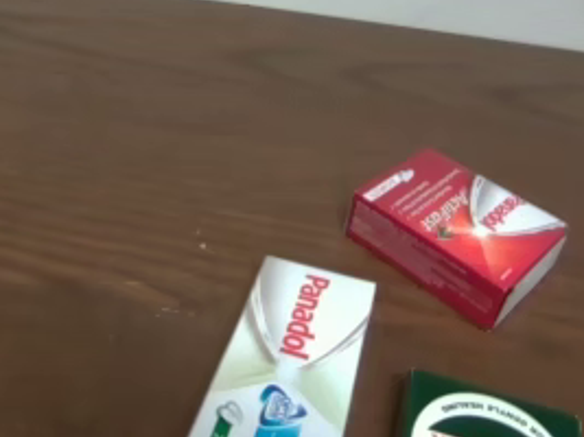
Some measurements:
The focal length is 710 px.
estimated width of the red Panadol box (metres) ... 0.088
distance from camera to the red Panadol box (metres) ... 0.341
